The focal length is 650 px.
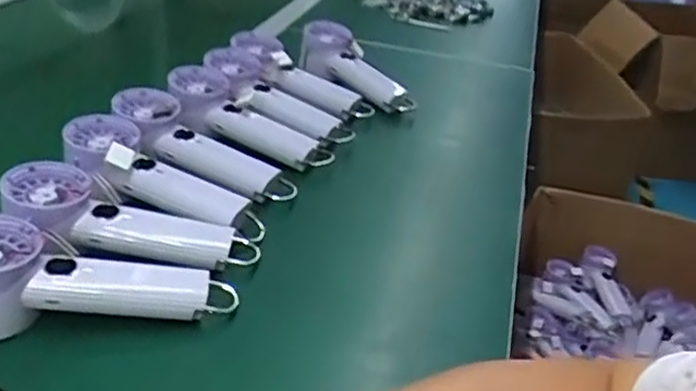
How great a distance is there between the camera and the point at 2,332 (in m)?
0.434

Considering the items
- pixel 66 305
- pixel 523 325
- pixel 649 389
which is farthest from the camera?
pixel 523 325

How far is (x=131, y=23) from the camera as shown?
1.601m

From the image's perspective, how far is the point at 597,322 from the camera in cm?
124.0

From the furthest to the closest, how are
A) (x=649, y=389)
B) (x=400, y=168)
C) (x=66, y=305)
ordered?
(x=400, y=168), (x=66, y=305), (x=649, y=389)

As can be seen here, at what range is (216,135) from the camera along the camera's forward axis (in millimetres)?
682

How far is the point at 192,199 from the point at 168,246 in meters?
0.066

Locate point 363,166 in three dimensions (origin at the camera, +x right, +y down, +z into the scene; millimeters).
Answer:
(17, -33, 724)

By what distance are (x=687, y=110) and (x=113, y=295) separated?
6.837ft

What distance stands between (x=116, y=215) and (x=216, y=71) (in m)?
0.272

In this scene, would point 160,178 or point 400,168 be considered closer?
point 160,178

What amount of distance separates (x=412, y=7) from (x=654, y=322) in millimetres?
769

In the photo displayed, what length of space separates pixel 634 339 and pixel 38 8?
4.357 ft

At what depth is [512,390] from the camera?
342mm

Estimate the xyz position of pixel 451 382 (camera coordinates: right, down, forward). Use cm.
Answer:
(5.3, 9.6, 33.5)

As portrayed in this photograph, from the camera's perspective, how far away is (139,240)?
0.504 m

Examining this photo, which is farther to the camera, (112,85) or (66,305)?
(112,85)

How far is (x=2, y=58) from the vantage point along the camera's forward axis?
1.274m

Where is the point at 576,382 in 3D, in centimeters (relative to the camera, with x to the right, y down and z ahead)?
(12.3, 10.1, 35.3)

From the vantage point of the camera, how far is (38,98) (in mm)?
1363

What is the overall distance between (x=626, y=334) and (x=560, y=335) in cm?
12.6

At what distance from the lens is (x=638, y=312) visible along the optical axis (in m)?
1.326

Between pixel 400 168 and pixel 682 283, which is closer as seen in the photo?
pixel 400 168
